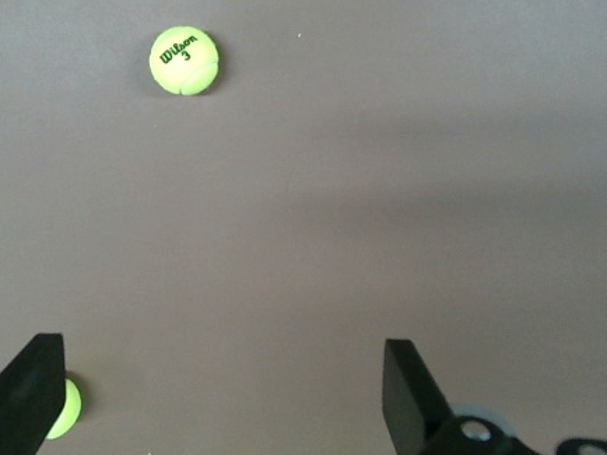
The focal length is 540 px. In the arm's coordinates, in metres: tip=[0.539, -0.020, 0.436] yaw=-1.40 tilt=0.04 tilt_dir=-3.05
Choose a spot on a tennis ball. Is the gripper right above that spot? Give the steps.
Tennis ball: at (185, 56)
Going straight down, the gripper lands at: (251, 169)
Offset right in the image ≈ -0.059 m
Offset up in the image ≈ 0.120 m
Image right, in the arm's axes = (cos(yaw), sin(yaw)) = (cos(-1.40), sin(-1.40)) = (0.170, -0.985)
Image up, in the arm's axes = (-sin(yaw), cos(yaw)) = (0.985, 0.170)
Move = offset right * image right + offset up * image up = -0.059 * (0.170, -0.985) + 0.120 * (0.985, 0.170) = (0.108, 0.079) m
Target = tip + move = (0.539, -0.020) + (0.108, 0.079) = (0.647, 0.059) m
Distance to move = sqrt(0.108^2 + 0.079^2) = 0.134 m
Lined up (within 0.02 m)? 0.134 >= 0.02, so no
